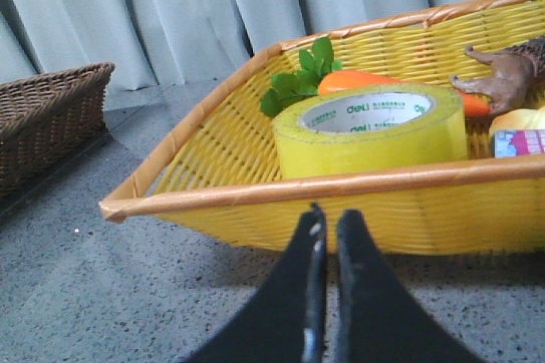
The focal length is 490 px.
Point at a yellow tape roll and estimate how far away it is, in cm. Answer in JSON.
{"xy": [418, 134], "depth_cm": 24.2}
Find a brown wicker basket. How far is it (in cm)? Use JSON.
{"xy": [50, 111], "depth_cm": 47.9}
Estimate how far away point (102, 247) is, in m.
0.335
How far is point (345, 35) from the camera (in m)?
0.467
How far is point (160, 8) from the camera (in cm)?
65.3
